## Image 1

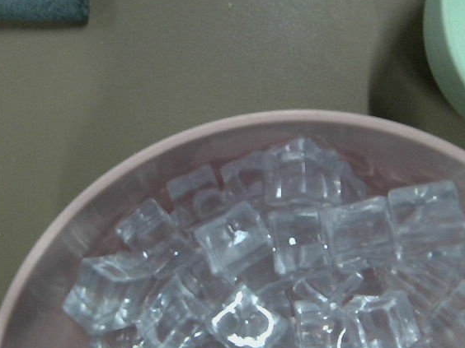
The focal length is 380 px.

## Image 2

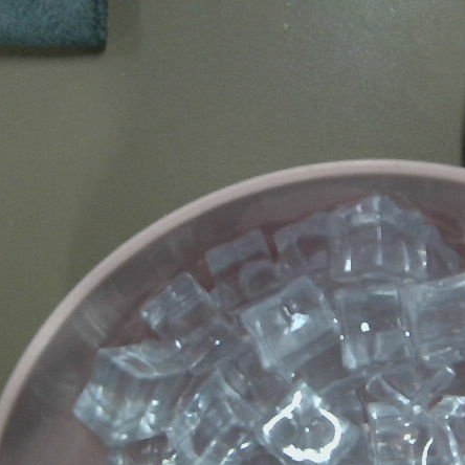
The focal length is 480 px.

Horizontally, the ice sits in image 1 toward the left.
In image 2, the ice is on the left.
